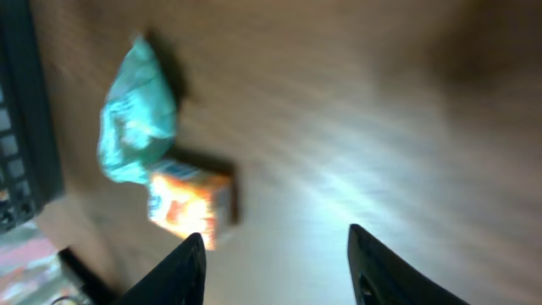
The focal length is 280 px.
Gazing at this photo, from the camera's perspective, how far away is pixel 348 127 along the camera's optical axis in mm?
144

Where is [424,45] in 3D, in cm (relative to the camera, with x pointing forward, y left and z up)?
(11.4, -6.6, 4.4)

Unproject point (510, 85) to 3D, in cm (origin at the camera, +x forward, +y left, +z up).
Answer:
(10.3, -9.2, 2.5)

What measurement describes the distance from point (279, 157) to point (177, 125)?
0.097 m

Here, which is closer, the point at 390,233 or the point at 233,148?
the point at 390,233

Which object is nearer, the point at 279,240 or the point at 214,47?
the point at 214,47

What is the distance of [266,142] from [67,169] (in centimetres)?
36.2

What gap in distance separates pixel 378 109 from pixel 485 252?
0.269 ft

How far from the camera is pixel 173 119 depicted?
213 millimetres

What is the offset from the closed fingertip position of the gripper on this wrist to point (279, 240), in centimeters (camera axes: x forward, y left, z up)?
(10.3, -0.8, -2.9)

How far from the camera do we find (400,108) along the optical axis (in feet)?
0.416

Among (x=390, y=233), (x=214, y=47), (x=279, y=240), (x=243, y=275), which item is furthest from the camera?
(x=243, y=275)

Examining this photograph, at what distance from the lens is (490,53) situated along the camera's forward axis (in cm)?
10.4

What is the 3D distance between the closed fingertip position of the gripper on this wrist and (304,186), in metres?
0.081

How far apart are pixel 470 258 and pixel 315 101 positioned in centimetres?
10.8

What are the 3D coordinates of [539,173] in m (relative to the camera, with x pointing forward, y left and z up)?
(0.107, -0.106, -0.009)

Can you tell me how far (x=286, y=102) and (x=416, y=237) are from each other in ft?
0.330

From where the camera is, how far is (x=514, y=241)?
11.8 cm

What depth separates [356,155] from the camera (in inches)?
5.74

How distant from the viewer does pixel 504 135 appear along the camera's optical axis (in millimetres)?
109

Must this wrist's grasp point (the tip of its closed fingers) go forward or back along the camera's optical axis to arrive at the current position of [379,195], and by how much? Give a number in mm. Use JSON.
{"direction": "forward", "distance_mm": 51}

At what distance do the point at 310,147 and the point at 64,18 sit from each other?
280 mm

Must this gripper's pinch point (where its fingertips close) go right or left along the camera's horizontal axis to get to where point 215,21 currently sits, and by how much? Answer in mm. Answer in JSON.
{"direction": "left", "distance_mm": 33}

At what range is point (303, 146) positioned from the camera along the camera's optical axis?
163 mm

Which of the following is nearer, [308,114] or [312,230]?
[308,114]

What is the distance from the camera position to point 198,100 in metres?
0.199

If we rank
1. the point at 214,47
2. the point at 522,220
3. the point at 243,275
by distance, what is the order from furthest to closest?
the point at 243,275
the point at 214,47
the point at 522,220
